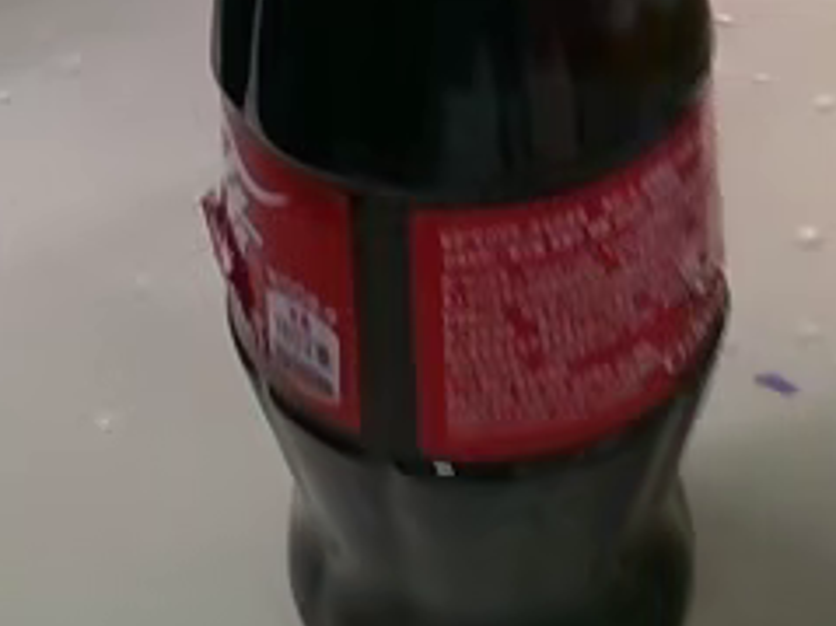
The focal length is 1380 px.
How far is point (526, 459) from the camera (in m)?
0.142
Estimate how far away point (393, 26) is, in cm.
12.2
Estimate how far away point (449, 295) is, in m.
0.131
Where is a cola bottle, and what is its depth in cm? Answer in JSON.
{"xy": [463, 211], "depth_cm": 12.6}
